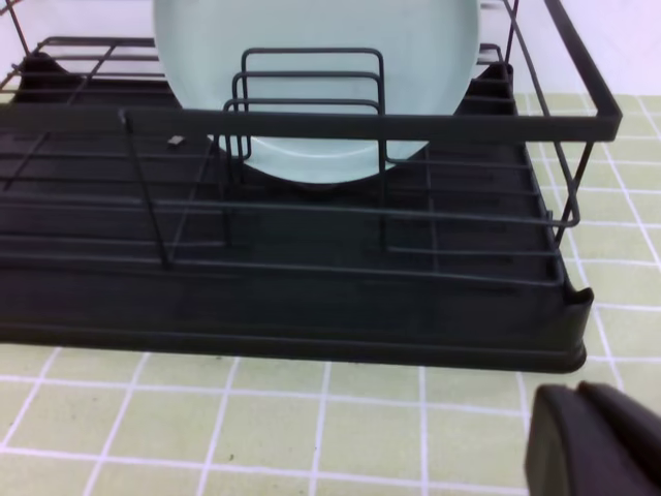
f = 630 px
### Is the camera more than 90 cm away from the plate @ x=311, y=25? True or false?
false

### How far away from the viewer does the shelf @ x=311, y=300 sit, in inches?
13.8 in

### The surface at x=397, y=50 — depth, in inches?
15.7 in

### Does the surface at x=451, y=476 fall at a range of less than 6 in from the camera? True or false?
false

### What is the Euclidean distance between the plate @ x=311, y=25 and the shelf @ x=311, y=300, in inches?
6.8 in

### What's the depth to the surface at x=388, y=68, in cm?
40.3 cm

